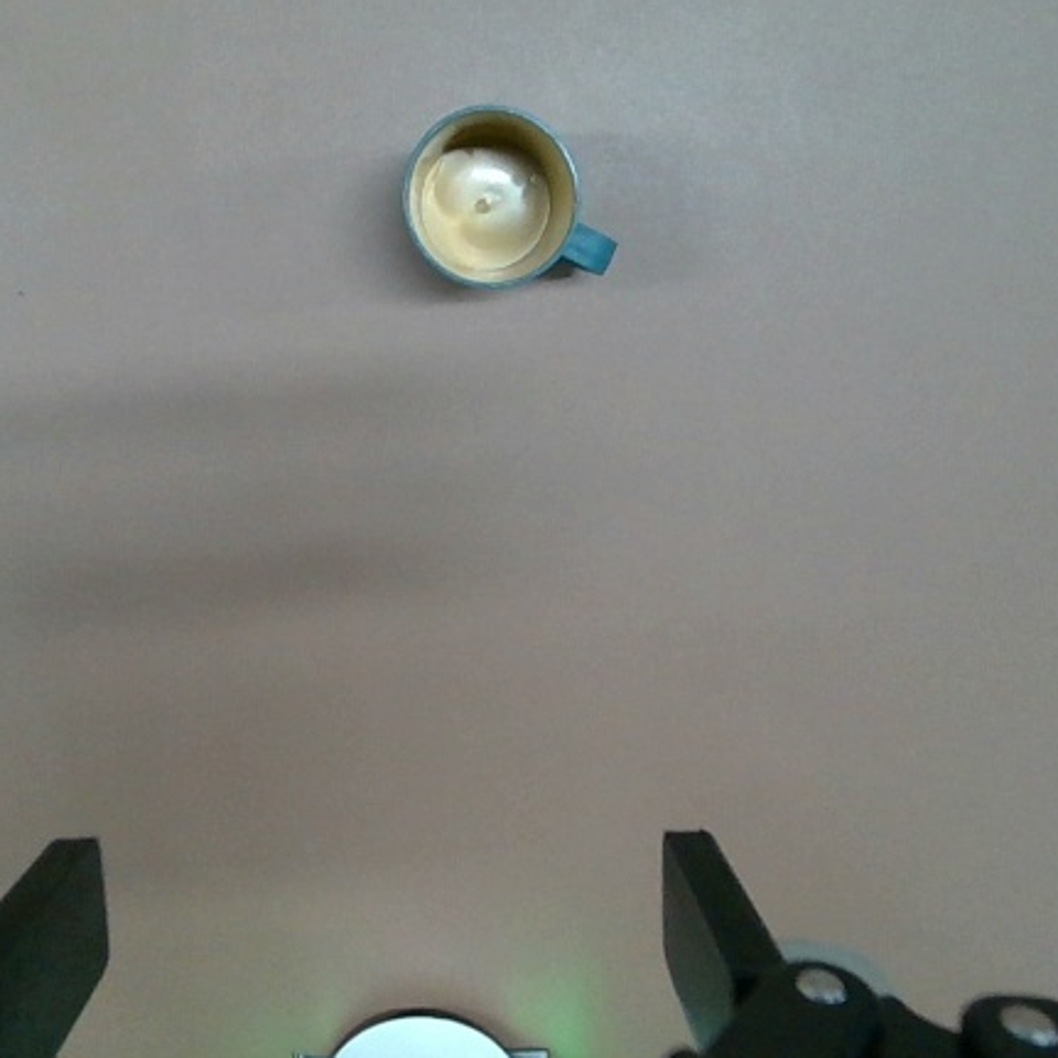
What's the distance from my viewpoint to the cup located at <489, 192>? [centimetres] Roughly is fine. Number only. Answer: 53
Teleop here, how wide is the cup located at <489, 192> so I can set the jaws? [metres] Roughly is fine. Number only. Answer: 0.09
